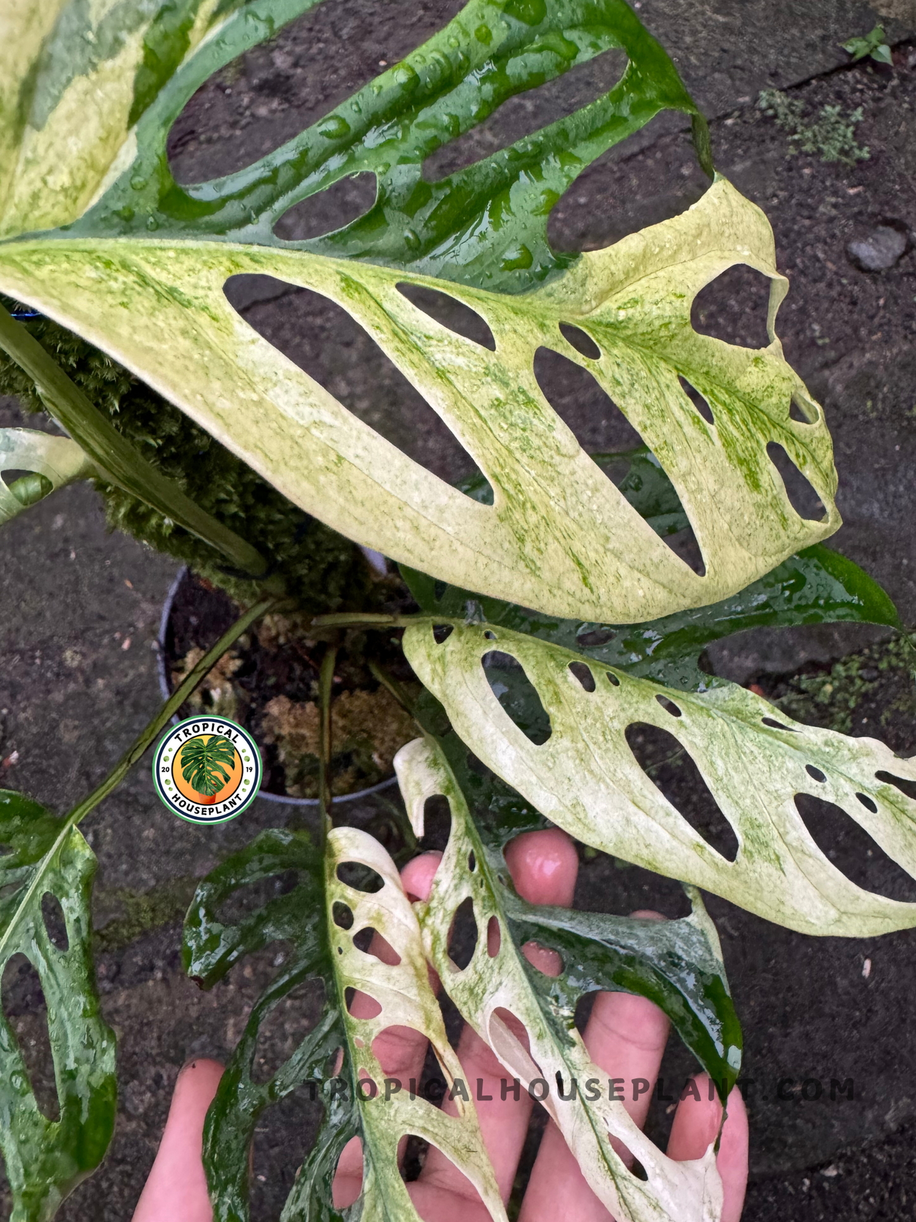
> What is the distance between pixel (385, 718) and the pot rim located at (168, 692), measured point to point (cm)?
approx. 7.2 cm
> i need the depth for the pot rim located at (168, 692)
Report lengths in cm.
approx. 36.4 cm
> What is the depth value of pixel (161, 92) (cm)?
approx. 19.0 cm
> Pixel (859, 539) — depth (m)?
approx. 0.418 m
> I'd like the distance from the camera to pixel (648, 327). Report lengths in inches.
approx. 8.5 in
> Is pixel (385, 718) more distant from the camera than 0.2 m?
yep
